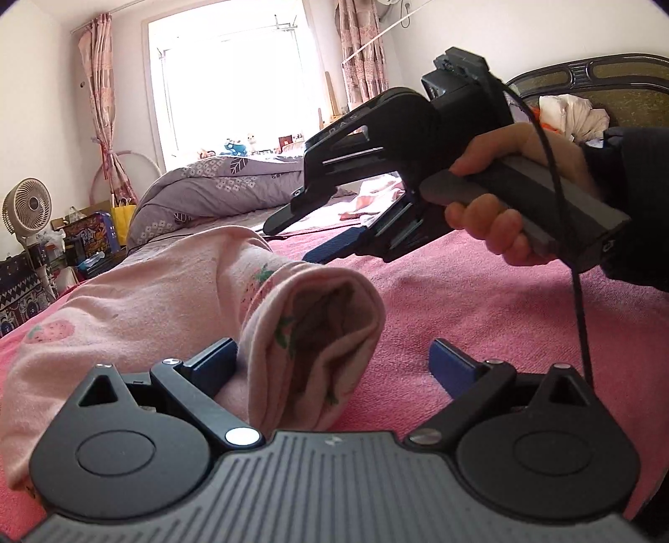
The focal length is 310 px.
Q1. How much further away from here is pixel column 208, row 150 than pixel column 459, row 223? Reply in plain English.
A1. About 269 cm further away.

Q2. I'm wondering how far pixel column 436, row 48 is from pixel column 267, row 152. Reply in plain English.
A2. Roughly 193 cm in a straight line.

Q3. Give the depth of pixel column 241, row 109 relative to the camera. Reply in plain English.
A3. The camera is 284 cm from pixel column 241, row 109.

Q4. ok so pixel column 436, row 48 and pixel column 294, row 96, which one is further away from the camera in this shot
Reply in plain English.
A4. The farther one is pixel column 294, row 96.

